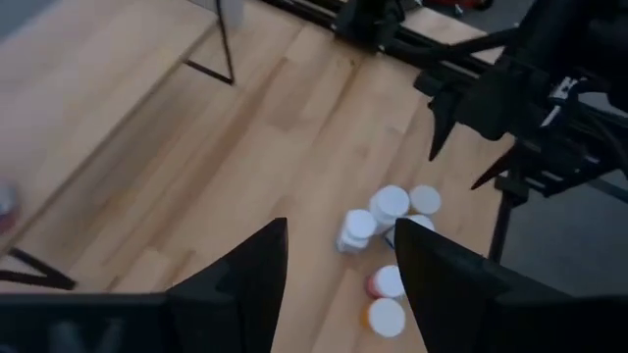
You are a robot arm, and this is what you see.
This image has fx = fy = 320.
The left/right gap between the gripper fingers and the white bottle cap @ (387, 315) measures 3 in to the right.
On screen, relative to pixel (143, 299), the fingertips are higher.
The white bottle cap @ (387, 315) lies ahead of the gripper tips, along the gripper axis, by 8 in.
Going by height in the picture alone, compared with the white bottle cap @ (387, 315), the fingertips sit higher.
